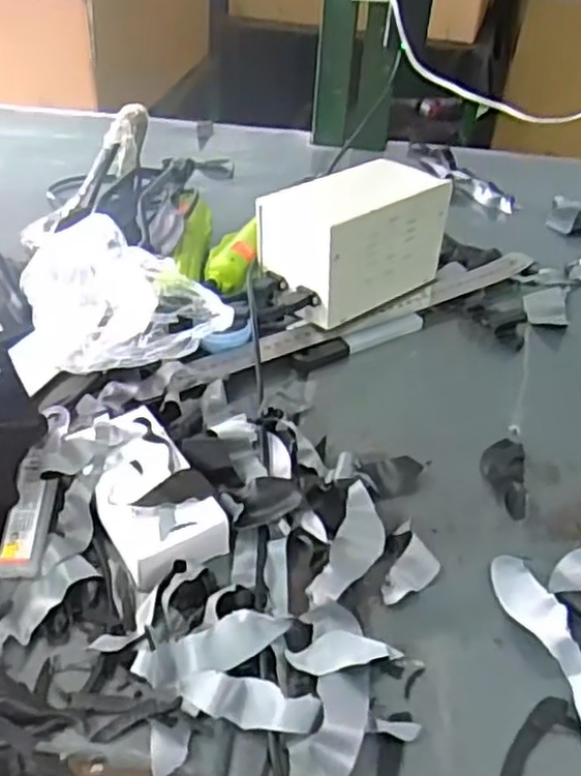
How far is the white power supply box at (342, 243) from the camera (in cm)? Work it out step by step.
Endpoints: (257, 241), (442, 241)
Real size: about 16.3 cm
Size in the image = 442 - 257 = 185 px
Focal length: about 740 px
Depth = focal length * real size / size in the image = 740 * 16.3 / 185 = 65.2 cm
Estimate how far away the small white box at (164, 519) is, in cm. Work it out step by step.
Endpoints: (119, 416), (201, 565)
Real size: about 11.0 cm
Size in the image = sqrt((201 - 119)^2 + (565 - 416)^2) = 170 px
Depth = focal length * real size / size in the image = 740 * 11.0 / 170 = 47.9 cm
